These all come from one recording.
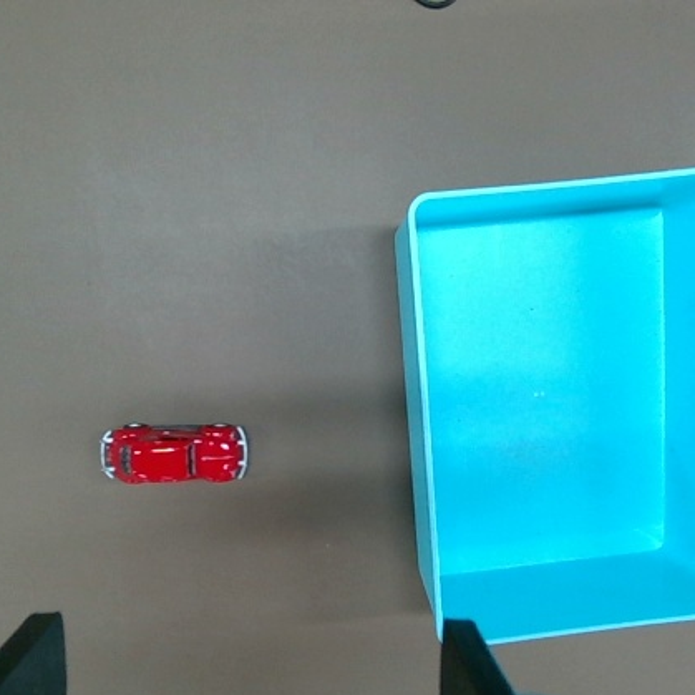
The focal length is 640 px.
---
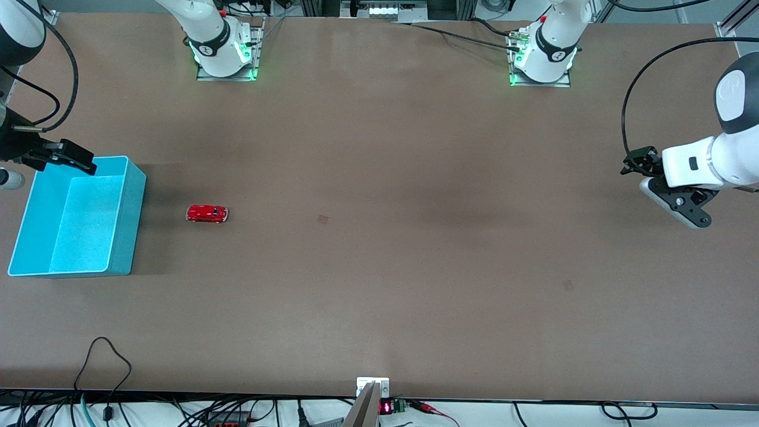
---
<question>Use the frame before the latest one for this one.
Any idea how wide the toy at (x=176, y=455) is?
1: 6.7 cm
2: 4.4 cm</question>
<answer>2</answer>
